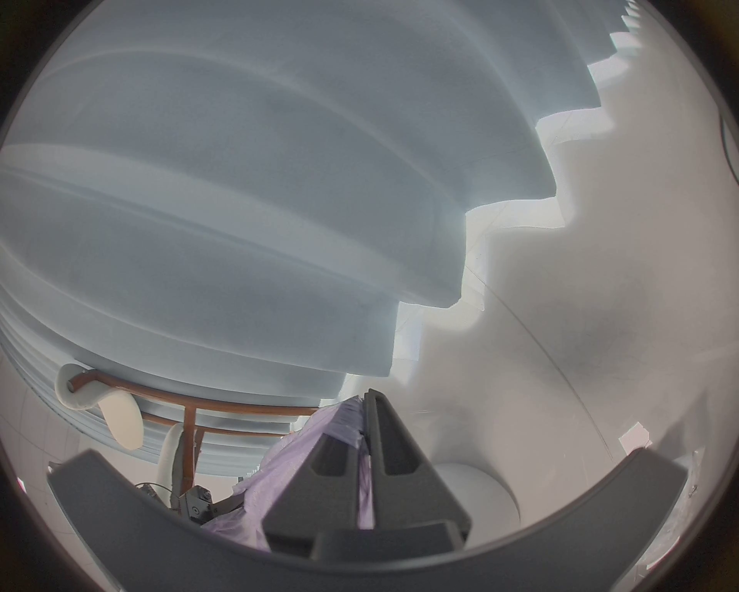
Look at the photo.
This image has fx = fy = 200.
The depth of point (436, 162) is 21.0 centimetres.
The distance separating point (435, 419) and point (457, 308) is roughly 18.1 centimetres.
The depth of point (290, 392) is 41.7 centimetres.
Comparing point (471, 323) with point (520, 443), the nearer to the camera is point (520, 443).
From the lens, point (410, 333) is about 37.3 centimetres away.
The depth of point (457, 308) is 30.7 centimetres.
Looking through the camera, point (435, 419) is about 27.7 centimetres away.
